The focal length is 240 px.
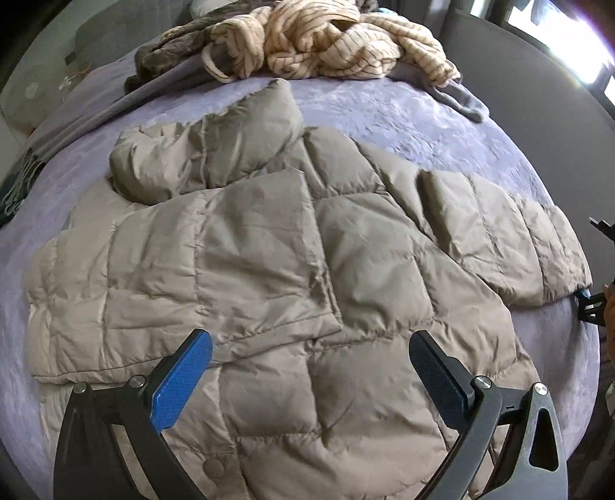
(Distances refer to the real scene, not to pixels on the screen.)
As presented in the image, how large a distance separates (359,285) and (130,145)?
278mm

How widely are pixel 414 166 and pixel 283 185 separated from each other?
0.524 feet

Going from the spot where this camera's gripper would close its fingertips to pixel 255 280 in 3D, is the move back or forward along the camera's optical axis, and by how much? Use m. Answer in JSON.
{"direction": "forward", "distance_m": 0.036}

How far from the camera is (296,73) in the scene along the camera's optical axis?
0.368m

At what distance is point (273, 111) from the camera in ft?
0.656

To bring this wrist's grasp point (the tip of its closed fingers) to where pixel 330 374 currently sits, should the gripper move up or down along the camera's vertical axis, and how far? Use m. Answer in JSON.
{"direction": "down", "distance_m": 0.042}

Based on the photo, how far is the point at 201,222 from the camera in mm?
178

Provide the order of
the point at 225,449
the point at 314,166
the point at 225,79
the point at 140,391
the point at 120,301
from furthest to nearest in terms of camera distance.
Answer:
the point at 225,79 > the point at 314,166 > the point at 120,301 > the point at 225,449 > the point at 140,391

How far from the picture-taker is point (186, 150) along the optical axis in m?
0.200

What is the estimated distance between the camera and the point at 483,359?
0.157 metres

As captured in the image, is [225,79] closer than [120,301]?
No

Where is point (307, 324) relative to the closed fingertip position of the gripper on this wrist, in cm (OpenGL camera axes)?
(-0.1, -0.9, -3.5)

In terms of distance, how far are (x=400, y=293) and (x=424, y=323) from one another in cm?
3.2

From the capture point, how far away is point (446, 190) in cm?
22.5

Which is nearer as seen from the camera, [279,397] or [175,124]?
[279,397]

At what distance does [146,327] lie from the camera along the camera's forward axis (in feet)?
0.462

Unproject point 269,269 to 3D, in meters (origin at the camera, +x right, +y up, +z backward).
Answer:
(-0.028, -0.005, -0.169)

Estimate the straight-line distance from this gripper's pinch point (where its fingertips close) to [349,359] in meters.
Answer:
0.050

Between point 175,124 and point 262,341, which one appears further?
point 175,124

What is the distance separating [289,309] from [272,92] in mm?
209

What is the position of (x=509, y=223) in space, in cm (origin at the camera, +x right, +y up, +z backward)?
(26.4, 5.2, -22.6)

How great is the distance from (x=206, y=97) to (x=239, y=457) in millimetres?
518

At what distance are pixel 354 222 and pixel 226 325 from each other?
12.9cm

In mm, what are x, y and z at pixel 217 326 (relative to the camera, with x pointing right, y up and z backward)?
(-64, -45, -155)

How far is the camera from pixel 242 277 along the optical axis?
0.167 meters

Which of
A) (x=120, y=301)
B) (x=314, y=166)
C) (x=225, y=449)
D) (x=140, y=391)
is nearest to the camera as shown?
(x=140, y=391)

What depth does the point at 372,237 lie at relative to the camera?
193mm
